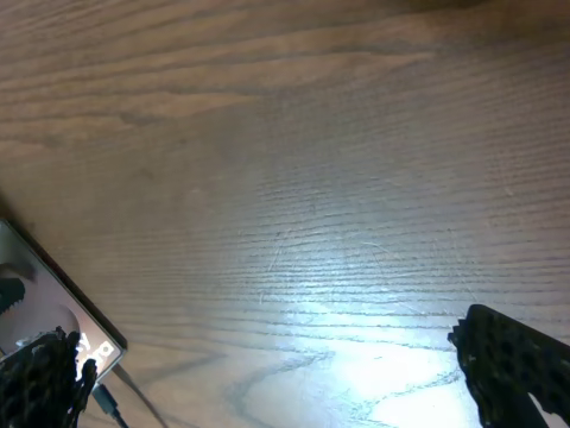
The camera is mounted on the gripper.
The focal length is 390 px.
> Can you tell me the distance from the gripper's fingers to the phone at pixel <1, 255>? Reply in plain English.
roughly 12.8in
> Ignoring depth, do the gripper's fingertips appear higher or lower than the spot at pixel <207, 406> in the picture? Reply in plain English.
In the picture, the gripper's fingertips appear higher than the spot at pixel <207, 406>.
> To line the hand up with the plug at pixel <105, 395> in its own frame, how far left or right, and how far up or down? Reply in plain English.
Shift 5.2in to the left and 8.5in down.
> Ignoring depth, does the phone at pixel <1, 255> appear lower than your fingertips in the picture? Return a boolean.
False.
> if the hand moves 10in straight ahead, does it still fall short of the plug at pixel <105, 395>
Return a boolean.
False
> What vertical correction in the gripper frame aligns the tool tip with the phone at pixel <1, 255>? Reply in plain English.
Move the gripper 4.0in down.
